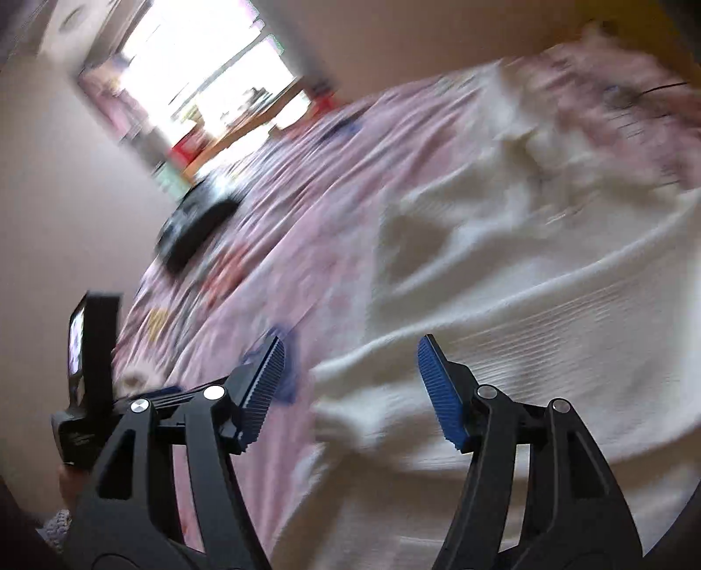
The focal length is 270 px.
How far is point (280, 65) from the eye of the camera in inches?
62.69

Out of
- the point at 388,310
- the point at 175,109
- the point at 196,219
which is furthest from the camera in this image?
the point at 175,109

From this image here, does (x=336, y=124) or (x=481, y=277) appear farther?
(x=336, y=124)

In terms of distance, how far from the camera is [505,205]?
280 millimetres

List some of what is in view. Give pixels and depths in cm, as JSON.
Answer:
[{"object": "white knit garment", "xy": [504, 285], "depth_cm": 23.9}]

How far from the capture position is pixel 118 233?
1.281m

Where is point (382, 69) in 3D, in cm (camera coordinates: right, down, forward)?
(17.6, -113.2, 114.2)

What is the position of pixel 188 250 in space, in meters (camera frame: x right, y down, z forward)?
(-0.411, -0.079, 0.613)

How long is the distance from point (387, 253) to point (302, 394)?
191mm

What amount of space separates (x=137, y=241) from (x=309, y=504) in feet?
6.170

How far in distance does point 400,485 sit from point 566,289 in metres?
0.235

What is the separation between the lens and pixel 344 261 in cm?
35.5

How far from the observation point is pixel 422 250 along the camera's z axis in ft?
1.011

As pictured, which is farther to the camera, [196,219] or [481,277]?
[196,219]

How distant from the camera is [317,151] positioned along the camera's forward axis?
592 mm

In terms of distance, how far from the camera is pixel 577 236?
217 millimetres

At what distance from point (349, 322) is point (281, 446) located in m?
0.162

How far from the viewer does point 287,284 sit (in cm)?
38.3
